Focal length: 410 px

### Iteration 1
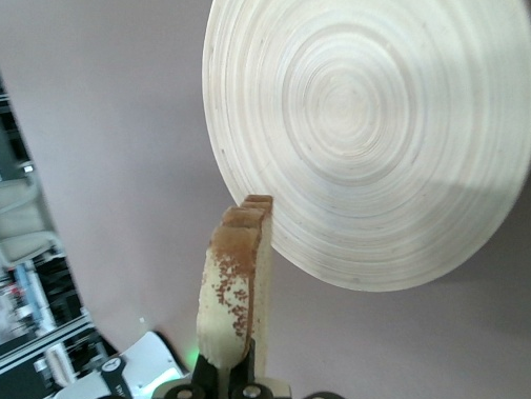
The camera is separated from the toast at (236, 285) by 13.5 cm.

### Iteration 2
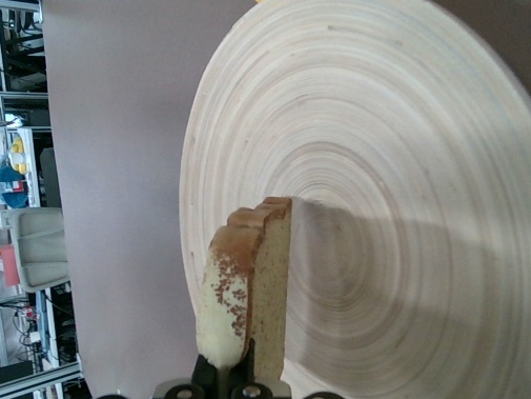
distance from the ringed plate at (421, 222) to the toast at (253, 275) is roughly 10.0 cm
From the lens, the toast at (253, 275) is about 13.8 cm away.
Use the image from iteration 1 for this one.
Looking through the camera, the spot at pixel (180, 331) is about 80.0 cm away.
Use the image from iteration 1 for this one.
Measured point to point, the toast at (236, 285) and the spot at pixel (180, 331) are 72.5 cm apart.
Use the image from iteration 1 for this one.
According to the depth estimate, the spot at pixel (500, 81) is 23.8 cm from the camera.
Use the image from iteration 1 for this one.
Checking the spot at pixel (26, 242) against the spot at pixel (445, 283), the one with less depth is the spot at pixel (445, 283).
